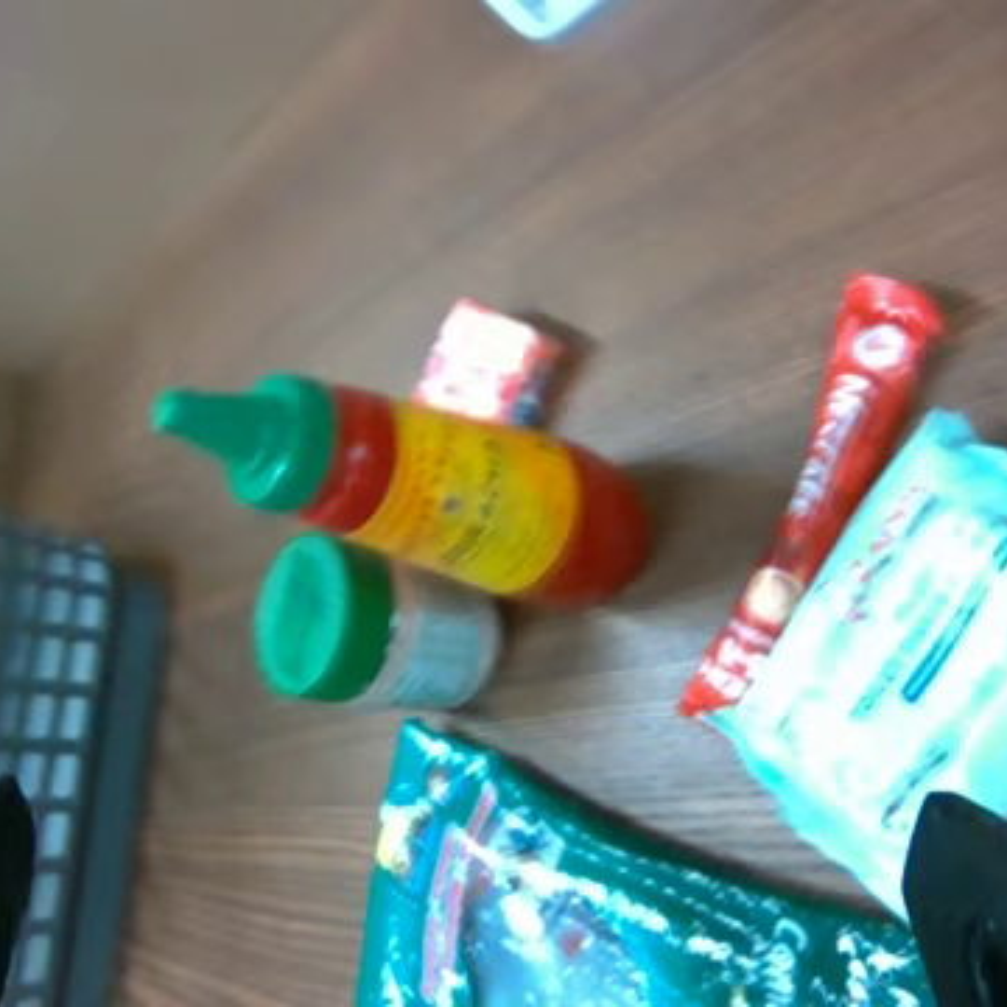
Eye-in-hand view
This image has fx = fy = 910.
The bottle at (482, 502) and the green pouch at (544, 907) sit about 0.148 m from each other.
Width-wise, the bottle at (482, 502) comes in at 0.046 m.
